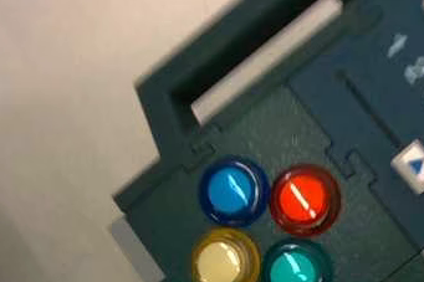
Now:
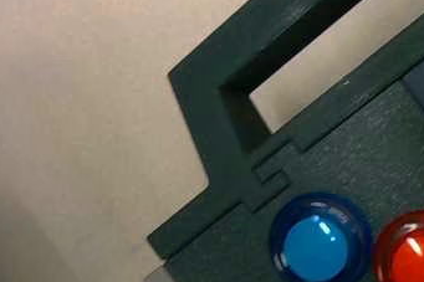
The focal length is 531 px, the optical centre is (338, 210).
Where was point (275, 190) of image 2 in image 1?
[204, 157]
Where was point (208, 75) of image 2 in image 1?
[161, 83]
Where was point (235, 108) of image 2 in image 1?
[179, 107]
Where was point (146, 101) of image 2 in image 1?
[114, 130]
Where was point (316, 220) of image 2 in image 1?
[230, 175]
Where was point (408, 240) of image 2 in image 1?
[290, 185]
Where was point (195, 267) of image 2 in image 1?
[146, 215]
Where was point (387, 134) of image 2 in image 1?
[277, 117]
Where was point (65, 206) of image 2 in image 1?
[42, 216]
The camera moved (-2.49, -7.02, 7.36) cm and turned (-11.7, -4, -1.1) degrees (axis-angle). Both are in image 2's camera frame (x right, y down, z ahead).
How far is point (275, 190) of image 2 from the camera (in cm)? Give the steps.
Same point in image 1: (204, 157)
Lens distortion: small
With the camera's turn undone = (204, 157) rotated by (11.7, 4, 1.1) degrees = (240, 43)
Shift in y = 43 - 190 = -147 px
Pixels from centre = 43 - 210 = -167 px
Depth = (focal length * move down - pixels from centre * move ahead) / shift = (531 * (-7.02) - (-167) * 7.36) / (-147) = (-3727.62 - (-1229.12)) / (-147) = -2498.5 / (-147) = 17.0 cm
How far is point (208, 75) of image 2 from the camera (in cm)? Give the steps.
Same point in image 1: (161, 83)
Lens distortion: small
With the camera's turn undone = (161, 83) rotated by (11.7, 4, 1.1) degrees = (194, -38)
Shift in y = -38 - 75 = -113 px
Pixels from centre = -38 - 210 = -248 px
Depth = (focal length * move down - pixels from centre * move ahead) / shift = (531 * (-7.02) - (-248) * 7.36) / (-113) = (-3727.62 - (-1825.28)) / (-113) = -1902.34 / (-113) = 16.8 cm
